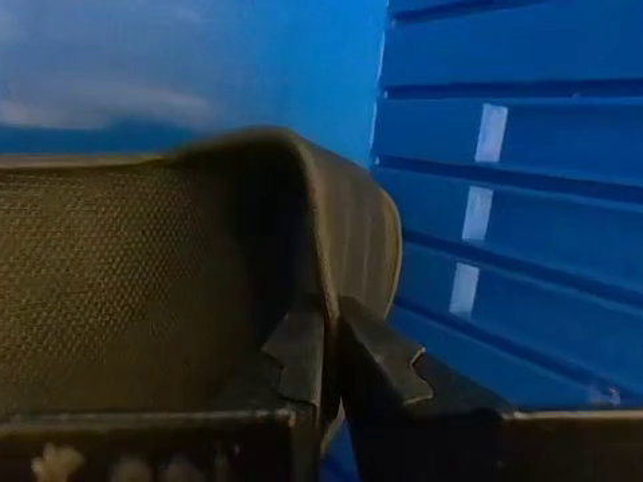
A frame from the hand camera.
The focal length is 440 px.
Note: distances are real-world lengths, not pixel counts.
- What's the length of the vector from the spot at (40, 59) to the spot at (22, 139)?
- Approx. 0.023m
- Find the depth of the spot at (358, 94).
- Approx. 0.199m
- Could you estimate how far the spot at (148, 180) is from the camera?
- Approx. 0.126m
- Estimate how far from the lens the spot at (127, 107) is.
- Approx. 0.134m
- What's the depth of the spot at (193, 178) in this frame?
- Approx. 0.133m
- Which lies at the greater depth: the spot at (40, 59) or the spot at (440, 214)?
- The spot at (440, 214)
